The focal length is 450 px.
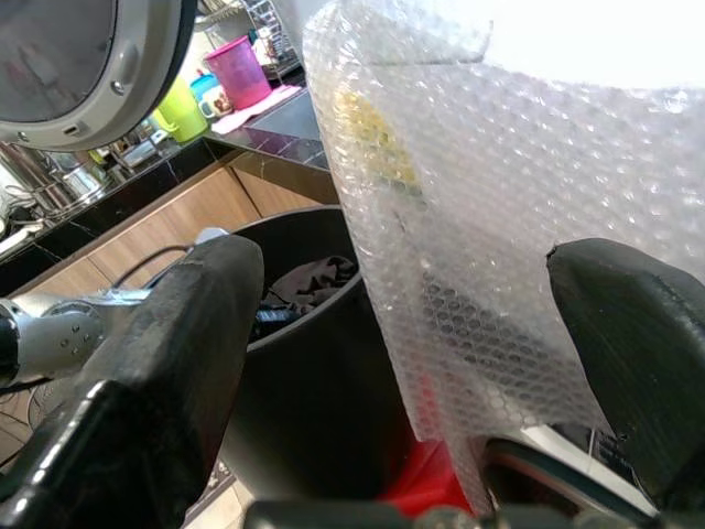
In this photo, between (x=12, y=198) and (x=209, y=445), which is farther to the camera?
(x=12, y=198)

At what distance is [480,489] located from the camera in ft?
1.467

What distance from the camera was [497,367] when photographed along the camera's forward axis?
0.290 m

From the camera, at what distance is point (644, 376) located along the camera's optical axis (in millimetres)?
70

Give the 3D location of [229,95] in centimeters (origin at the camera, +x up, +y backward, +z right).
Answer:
(39.5, -107.2, -29.7)

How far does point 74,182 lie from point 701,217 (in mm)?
1157

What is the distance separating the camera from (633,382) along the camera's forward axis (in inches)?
2.87

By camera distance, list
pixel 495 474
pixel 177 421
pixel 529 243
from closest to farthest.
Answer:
pixel 177 421 → pixel 529 243 → pixel 495 474

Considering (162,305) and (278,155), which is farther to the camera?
(278,155)

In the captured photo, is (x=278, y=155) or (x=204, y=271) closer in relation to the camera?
(x=204, y=271)

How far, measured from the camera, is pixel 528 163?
19.0 centimetres

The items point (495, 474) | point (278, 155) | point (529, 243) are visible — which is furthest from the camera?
point (278, 155)

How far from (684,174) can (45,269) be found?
3.856 ft

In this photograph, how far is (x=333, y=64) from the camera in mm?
271

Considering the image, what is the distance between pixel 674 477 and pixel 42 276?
1.192m

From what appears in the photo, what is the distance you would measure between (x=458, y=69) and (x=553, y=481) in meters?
0.302

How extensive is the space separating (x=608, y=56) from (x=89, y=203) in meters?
1.104

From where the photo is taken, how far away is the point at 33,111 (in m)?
0.382

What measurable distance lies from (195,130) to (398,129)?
0.943m

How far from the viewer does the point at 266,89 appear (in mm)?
1078

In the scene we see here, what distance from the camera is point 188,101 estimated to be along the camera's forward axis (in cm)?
105.6

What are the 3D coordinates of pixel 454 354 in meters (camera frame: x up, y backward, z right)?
(-0.066, -0.308, 0.071)

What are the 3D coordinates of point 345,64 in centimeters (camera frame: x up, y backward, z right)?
(11.4, -26.1, -0.4)
